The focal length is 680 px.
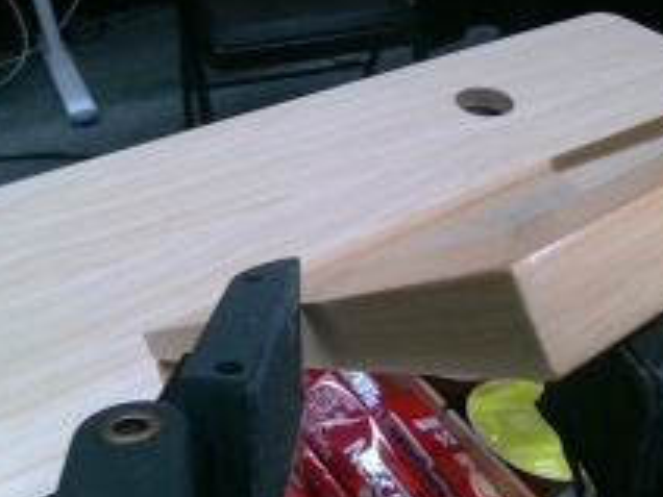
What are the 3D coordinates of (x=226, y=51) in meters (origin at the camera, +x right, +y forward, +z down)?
(-0.171, 1.151, -0.324)

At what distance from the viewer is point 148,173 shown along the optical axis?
491 mm

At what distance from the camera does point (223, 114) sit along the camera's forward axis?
1.736 m

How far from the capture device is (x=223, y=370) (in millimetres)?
77

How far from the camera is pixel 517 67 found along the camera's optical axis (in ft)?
2.039

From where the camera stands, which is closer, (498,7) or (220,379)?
(220,379)

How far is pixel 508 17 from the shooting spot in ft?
5.870

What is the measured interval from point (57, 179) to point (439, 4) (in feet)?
5.411

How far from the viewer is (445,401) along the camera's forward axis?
10.05 inches

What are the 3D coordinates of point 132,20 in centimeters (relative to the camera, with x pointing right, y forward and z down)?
(-62.4, 222.3, -71.9)

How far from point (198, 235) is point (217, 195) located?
4.4 cm

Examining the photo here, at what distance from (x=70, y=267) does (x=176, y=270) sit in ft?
0.209

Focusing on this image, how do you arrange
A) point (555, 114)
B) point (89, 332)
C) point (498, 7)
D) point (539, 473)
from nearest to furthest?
point (539, 473) → point (89, 332) → point (555, 114) → point (498, 7)

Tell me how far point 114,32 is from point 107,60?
190mm

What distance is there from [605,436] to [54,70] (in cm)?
202.7

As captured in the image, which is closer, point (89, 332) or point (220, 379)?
point (220, 379)

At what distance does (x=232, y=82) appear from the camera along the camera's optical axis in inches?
71.30

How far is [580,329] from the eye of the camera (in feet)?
0.222

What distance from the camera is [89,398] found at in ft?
1.128

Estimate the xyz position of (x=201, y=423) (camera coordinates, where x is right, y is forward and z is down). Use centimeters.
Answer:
(-1.4, 7.5, 1.9)

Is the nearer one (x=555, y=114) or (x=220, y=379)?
(x=220, y=379)

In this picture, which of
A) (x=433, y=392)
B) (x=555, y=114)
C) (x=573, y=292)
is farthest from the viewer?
(x=555, y=114)

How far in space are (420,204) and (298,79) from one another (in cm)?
149.0
